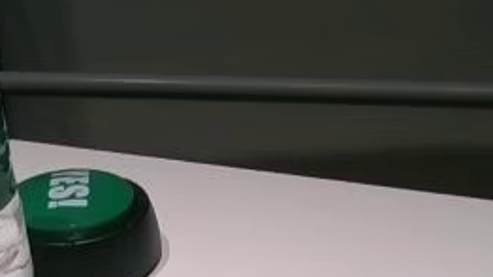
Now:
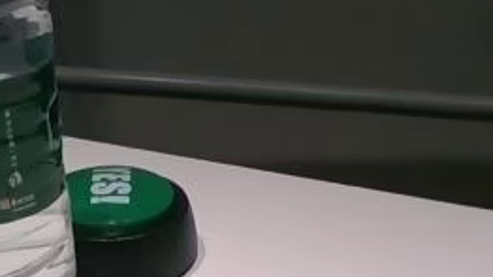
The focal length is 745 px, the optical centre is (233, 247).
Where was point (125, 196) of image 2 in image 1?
[83, 199]
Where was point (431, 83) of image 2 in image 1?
[406, 72]
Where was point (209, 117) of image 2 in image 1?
[185, 116]
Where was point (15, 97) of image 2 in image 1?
out of view
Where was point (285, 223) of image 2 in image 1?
[251, 218]
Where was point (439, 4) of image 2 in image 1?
out of view
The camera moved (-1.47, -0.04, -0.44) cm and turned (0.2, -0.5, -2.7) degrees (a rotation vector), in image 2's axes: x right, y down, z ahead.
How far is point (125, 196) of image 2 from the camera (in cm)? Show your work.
In image 1: (83, 199)
Lens distortion: small
Corrected for the turn = (83, 199) rotated by (-0.2, 0.5, 2.7) degrees = (92, 195)
Parallax in x = 92 - 125 = -33 px
Pixels from centre = 92 - 233 = -141 px
Depth = (focal length * move right - pixels from centre * move ahead) / parallax = (745 * (-1.47) - (-141) * (-0.44)) / (-33) = (-1095.15 - 62.04) / (-33) = -1157.19 / (-33) = 35.1 cm
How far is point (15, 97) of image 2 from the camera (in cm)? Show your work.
In image 1: out of view, so can't triangulate
Depth by eye ~ 25.4 cm
